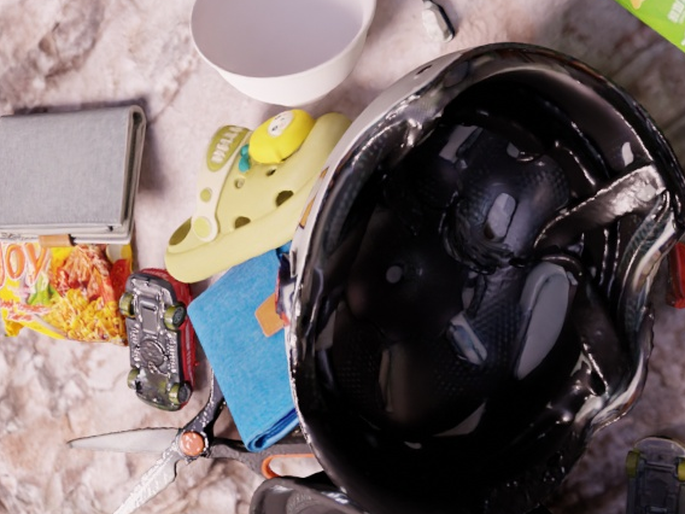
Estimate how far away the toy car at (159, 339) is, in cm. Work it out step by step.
Opposite edges: (153, 268), (166, 411)
True span across the line of sight ≈ 11.2 cm
Span in pixels = √((166 − 153)² + (411 − 268)²) = 144 px
Focal length ≈ 1110 px
Distance = focal length × true span ÷ span in pixels = 1110 × 11.2 ÷ 144 = 86.3 cm
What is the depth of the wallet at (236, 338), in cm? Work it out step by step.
Opposite edges: (236, 265), (256, 452)
True span across the line of sight ≈ 13.2 cm
Span in pixels = √((256 − 236)² + (452 − 265)²) = 188 px
Distance = focal length × true span ÷ span in pixels = 1110 × 13.2 ÷ 188 = 77.9 cm
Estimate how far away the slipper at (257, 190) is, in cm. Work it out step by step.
Opposite edges: (167, 272), (350, 120)
True span across the line of sight ≈ 16.1 cm
Span in pixels = √((350 − 167)² + (272 − 120)²) = 238 px
Distance = focal length × true span ÷ span in pixels = 1110 × 16.1 ÷ 238 = 75.1 cm
